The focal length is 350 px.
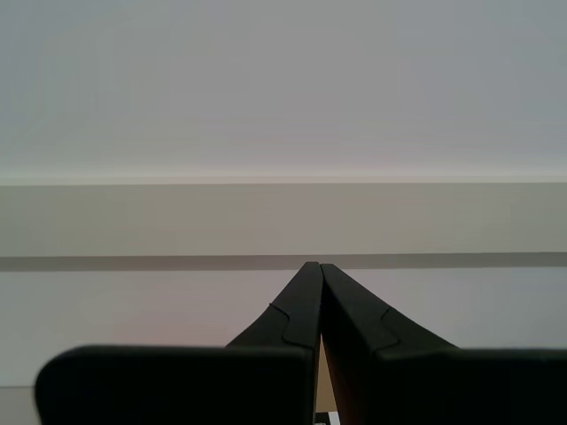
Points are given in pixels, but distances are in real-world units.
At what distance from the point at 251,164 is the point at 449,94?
24.5 cm

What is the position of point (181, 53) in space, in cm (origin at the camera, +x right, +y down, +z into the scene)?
(-11.2, -17.5, 38.4)

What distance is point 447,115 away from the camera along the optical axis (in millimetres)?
408

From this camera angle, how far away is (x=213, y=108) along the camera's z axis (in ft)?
1.337

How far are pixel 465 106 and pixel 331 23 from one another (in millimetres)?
181

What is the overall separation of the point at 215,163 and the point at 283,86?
12.3 centimetres

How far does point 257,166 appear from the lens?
435mm

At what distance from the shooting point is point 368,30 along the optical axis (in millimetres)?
372

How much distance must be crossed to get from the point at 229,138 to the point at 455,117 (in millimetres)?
269

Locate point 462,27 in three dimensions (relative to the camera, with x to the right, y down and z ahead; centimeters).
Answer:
(19.2, -19.7, 37.0)

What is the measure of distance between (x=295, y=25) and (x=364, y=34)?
7.5 cm

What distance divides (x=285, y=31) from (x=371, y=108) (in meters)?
0.128

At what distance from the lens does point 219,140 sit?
42.3 centimetres

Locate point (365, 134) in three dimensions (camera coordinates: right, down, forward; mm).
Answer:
(98, -93, 418)

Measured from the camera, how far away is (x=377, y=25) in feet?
1.215

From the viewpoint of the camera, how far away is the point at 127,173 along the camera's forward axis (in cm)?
44.1

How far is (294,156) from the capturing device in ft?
1.410

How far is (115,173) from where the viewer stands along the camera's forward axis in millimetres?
442
